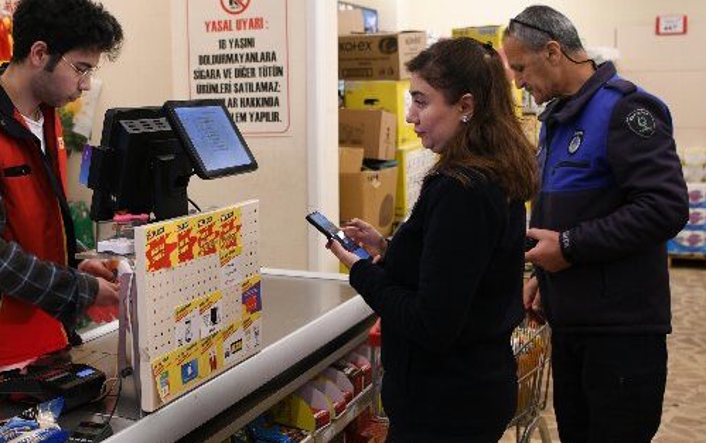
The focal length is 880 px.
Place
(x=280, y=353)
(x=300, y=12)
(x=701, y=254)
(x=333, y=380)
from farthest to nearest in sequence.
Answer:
(x=701, y=254) > (x=300, y=12) > (x=333, y=380) > (x=280, y=353)

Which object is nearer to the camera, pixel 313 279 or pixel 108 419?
pixel 108 419

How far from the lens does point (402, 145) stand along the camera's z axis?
4.95m

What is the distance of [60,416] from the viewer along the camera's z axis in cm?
174

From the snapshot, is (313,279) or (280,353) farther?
(313,279)

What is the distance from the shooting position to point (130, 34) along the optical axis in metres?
4.55

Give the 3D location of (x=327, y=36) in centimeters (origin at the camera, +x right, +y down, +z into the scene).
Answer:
(-11, -81, 384)

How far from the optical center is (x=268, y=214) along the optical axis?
400 centimetres

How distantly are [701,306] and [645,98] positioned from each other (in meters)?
5.20

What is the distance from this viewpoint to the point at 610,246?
2.59 metres

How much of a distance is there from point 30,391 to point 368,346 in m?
1.33

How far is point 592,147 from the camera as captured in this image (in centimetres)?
268

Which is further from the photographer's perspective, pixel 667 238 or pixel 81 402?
pixel 667 238

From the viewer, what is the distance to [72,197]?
496 centimetres

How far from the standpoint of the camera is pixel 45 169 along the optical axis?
2112mm

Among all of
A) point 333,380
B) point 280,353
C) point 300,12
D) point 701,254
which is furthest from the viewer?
point 701,254

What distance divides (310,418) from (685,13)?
11092 mm

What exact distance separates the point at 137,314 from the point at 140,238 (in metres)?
0.15

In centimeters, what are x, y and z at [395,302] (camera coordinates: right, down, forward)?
(9, 18, 191)

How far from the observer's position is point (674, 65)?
11.4 meters

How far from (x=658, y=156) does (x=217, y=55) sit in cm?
209

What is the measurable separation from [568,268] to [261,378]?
1.09 metres

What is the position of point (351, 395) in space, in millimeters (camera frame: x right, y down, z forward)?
(-5, 521, 2628)
